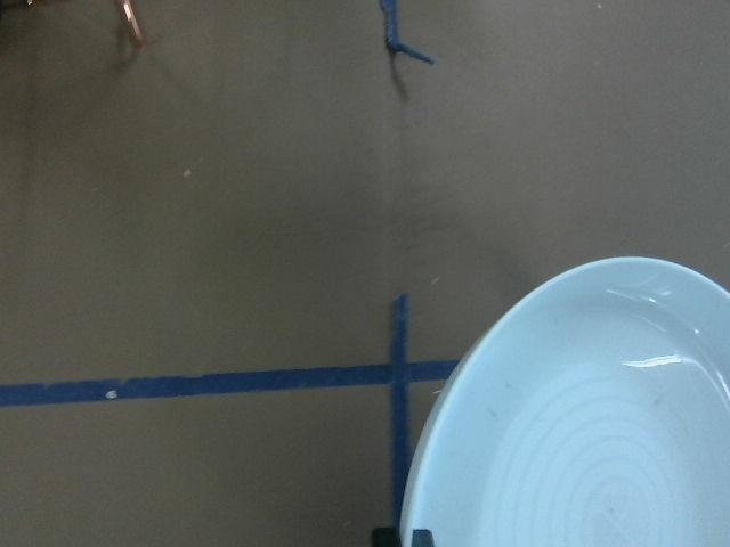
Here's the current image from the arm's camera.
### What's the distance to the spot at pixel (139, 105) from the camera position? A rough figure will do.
about 0.27 metres

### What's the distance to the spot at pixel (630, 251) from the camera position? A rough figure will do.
about 0.31 metres

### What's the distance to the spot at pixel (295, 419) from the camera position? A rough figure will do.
about 0.26 metres

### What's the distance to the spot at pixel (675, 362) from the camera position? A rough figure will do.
about 0.21 metres

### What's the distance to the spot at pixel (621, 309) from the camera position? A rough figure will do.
about 0.20 metres

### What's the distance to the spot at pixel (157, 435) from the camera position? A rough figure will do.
about 0.25 metres

